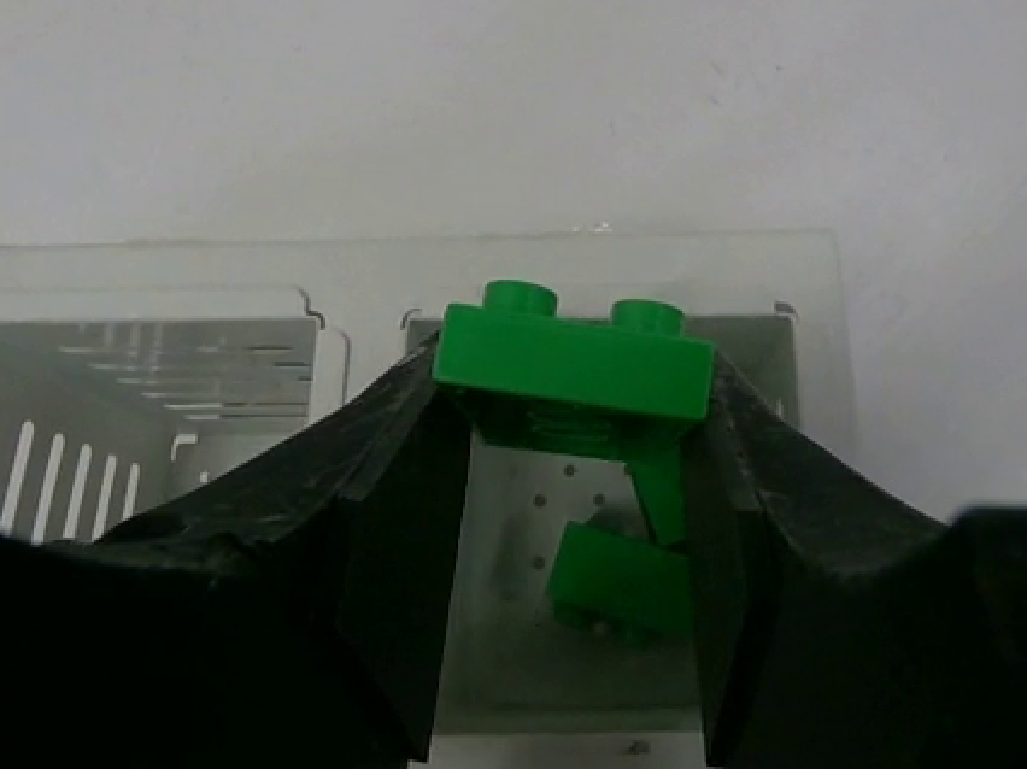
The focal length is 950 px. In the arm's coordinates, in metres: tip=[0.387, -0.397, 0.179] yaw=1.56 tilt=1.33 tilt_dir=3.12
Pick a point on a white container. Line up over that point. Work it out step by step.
White container: pixel (806, 372)
Where the gripper would land: (573, 365)
Offset right in the image ≈ 0.043 m
Offset up in the image ≈ 0.007 m
Image right, in the arm's axes = (cos(yaw), sin(yaw)) = (cos(1.56), sin(1.56)) = (0.011, 1.000)
Image up, in the arm's axes = (-sin(yaw), cos(yaw)) = (-1.000, 0.011)
Move = offset right × image right + offset up × image up = 0.043 × (0.011, 1.000) + 0.007 × (-1.000, 0.011) = (-0.007, 0.043) m
Target = tip + move = (0.387, -0.397) + (-0.007, 0.043) = (0.380, -0.354) m
Distance to move = √((-0.007)² + 0.043²) = 0.044 m
Lined up to begin with (within 0.02 m)? 0.044 ≥ 0.02, so no
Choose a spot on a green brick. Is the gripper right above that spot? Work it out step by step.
Green brick: pixel (570, 355)
Where the gripper would land: (573, 365)
Offset right in the image ≈ 0.001 m
Offset up in the image ≈ -0.012 m
Image right, in the arm's axes = (cos(yaw), sin(yaw)) = (cos(1.56), sin(1.56)) = (0.011, 1.000)
Image up, in the arm's axes = (-sin(yaw), cos(yaw)) = (-1.000, 0.011)
Move = offset right × image right + offset up × image up = 0.001 × (0.011, 1.000) + (-0.012) × (-1.000, 0.011) = (0.012, 0.001) m
Target = tip + move = (0.387, -0.397) + (0.012, 0.001) = (0.399, -0.396) m
Distance to move = √(0.012² + 0.001²) = 0.012 m
Lined up (within 0.02 m)? 0.012 < 0.02, so yes
